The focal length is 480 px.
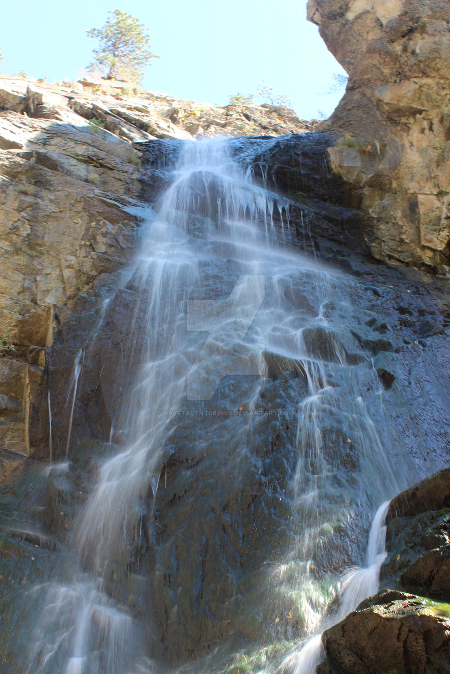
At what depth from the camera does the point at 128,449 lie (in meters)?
6.10

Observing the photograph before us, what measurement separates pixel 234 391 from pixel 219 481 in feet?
4.41

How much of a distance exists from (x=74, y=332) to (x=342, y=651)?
5513 millimetres

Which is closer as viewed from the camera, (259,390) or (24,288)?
(259,390)

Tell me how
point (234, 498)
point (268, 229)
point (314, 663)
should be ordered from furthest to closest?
1. point (268, 229)
2. point (234, 498)
3. point (314, 663)

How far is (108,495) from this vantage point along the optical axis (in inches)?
223

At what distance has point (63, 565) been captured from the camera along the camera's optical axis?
17.5 feet

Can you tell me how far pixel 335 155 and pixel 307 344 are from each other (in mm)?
5928

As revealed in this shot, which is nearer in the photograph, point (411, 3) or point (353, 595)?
point (353, 595)

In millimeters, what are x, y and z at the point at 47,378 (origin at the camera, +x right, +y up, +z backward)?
(-2573, -608, -6949)

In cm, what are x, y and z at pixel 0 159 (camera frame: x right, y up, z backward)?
(-400, 315, -854)

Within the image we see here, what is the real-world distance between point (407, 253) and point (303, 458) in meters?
6.45

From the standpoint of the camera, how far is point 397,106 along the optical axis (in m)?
10.4

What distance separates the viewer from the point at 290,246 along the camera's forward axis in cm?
1005

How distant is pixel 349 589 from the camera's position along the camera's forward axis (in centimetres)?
421

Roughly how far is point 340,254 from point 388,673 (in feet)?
27.2

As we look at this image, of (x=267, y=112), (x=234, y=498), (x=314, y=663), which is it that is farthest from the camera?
(x=267, y=112)

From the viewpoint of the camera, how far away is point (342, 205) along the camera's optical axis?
10.9 m

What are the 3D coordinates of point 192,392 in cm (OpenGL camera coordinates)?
(-43, -74, -633)

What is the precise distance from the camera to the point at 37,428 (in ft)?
22.0

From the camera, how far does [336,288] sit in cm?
841

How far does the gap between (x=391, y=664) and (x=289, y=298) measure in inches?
224

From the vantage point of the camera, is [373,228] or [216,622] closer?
[216,622]
